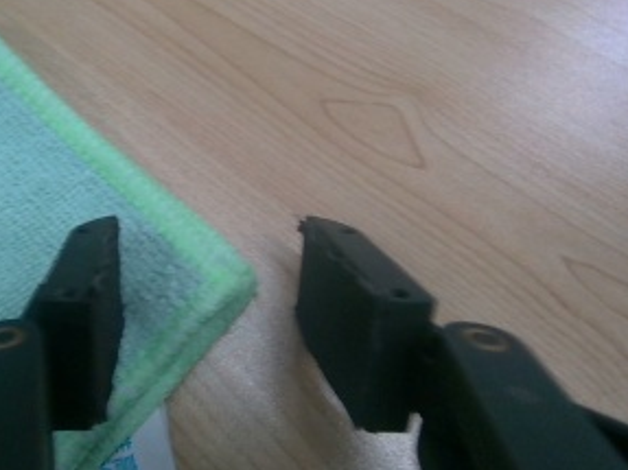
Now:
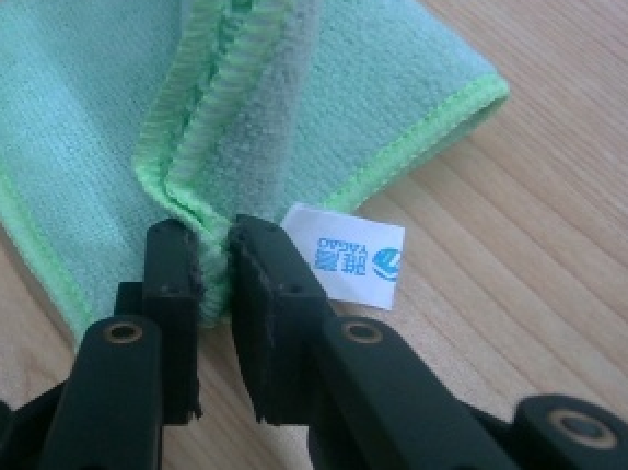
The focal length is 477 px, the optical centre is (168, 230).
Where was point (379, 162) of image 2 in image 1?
moved
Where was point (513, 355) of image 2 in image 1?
out of view
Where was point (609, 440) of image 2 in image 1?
on the gripper
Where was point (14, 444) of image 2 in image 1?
on the gripper
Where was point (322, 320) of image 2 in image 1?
on the gripper
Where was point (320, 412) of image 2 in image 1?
on the gripper
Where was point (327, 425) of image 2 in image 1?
on the gripper
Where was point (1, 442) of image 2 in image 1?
on the gripper
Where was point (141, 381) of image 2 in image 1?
on the gripper
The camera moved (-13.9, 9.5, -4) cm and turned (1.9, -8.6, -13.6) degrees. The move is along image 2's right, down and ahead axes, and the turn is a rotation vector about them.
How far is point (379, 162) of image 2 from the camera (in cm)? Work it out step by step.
Match in image 1: it moved, so can't triangulate
Estimated depth ~ 10.2 cm
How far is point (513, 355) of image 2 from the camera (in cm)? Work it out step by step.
Match in image 1: out of view, so can't triangulate
Estimated depth ~ 10.9 cm
